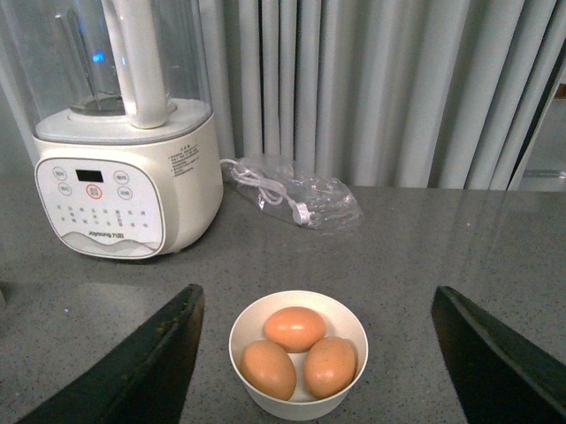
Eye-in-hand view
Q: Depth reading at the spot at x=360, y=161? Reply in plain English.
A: Measured from the camera, the spot at x=360, y=161 is 0.674 metres away.
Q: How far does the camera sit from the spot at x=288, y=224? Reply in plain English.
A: The camera is separated from the spot at x=288, y=224 by 0.550 metres.
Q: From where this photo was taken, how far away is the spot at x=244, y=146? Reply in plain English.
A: From the viewpoint of this photo, the spot at x=244, y=146 is 0.669 metres away.
